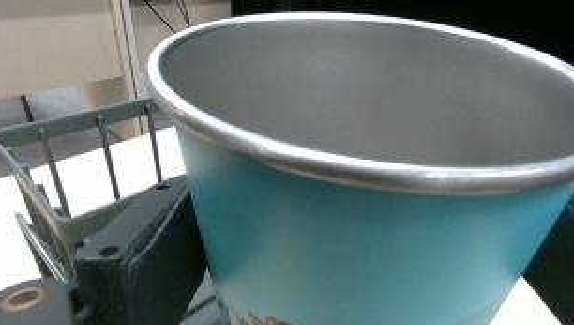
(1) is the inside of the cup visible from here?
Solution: Yes, you can see part of the inside.
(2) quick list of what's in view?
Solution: metal cup, wire basket, gripper fingers, white tabletop
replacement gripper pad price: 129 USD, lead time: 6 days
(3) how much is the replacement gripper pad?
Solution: 129 USD
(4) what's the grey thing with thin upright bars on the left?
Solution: It's a wire-style basket.
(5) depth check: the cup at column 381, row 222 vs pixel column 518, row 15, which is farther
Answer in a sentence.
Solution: Pixel column 518, row 15 is further.
